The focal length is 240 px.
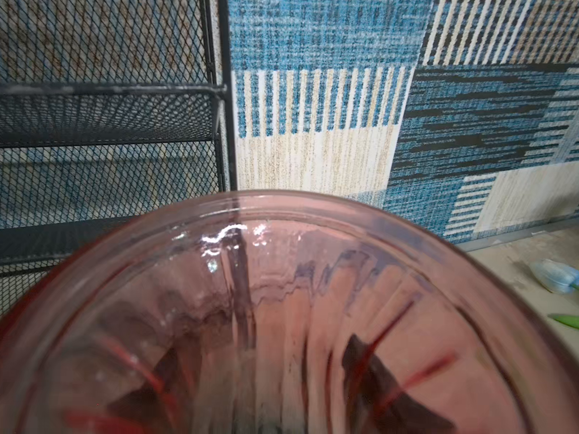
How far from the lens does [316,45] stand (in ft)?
0.784

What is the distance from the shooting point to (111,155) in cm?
21.4

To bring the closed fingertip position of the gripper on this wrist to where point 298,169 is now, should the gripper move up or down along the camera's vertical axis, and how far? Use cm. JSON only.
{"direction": "up", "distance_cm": 10.3}

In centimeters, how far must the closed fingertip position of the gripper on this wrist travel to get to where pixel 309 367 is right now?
2.5

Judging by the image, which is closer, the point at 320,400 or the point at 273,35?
the point at 320,400

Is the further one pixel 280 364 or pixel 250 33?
pixel 250 33

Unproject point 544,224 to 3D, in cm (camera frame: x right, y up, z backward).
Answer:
(48.9, -1.2, -52.2)

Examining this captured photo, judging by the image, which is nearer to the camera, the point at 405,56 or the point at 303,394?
the point at 303,394

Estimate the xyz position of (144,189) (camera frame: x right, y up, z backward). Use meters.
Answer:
(-0.149, 0.027, -0.236)

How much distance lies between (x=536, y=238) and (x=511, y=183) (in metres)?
0.102

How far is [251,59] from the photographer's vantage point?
224 mm

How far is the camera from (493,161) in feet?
1.341

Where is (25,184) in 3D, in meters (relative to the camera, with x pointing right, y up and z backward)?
(-0.241, 0.027, -0.199)

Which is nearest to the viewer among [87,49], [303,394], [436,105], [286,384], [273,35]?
[303,394]

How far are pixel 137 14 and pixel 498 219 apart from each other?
0.603m

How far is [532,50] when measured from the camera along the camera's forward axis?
331 mm

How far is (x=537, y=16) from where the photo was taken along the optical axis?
30.8 centimetres

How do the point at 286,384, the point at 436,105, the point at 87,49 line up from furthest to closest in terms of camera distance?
the point at 436,105 → the point at 87,49 → the point at 286,384

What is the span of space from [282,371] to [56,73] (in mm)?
259

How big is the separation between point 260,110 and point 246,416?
0.800 ft

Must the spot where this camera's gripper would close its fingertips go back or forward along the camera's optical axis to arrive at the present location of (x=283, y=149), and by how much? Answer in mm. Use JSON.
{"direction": "forward", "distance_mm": 185}

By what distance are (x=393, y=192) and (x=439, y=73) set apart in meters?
0.146

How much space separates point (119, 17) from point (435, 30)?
1.013 ft

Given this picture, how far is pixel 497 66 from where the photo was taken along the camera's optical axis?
0.325 m

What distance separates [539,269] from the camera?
1.240 feet

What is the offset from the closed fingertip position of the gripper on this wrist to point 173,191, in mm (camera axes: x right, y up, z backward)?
(-115, 74, -154)

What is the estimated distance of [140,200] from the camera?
23.9 cm
